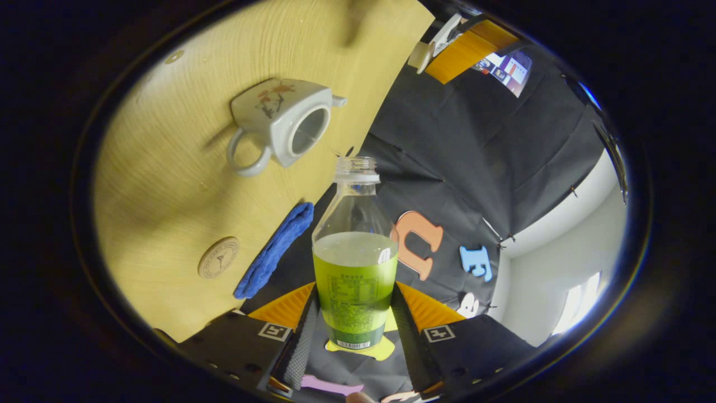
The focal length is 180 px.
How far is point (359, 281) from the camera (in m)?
0.102
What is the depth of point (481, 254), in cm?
102.0
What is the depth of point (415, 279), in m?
0.736
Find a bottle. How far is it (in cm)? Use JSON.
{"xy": [354, 238], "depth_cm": 10.8}
